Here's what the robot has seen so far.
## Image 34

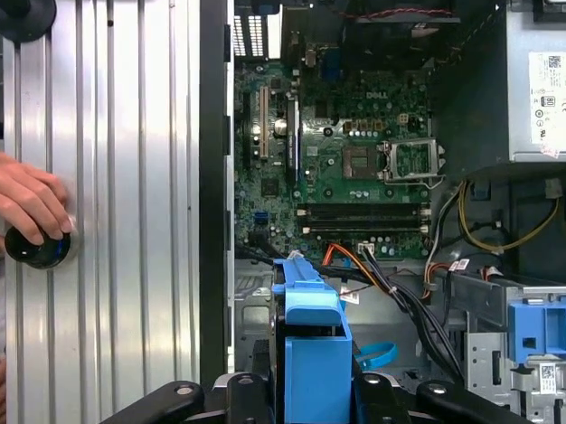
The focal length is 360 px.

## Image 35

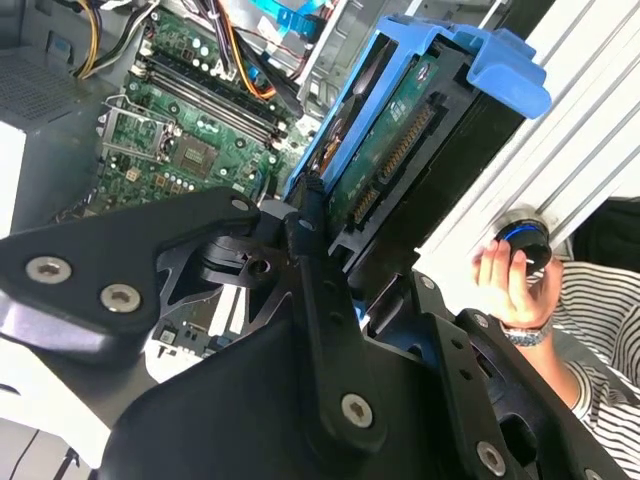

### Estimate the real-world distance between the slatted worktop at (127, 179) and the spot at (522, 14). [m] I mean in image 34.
about 0.447 m

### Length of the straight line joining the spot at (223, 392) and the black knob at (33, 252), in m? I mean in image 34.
about 0.387 m

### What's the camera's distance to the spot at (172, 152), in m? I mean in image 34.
about 0.463 m

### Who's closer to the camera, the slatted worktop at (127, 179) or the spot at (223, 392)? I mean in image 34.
the spot at (223, 392)

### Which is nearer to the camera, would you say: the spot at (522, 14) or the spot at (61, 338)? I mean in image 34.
the spot at (522, 14)

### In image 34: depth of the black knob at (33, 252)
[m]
about 0.397 m

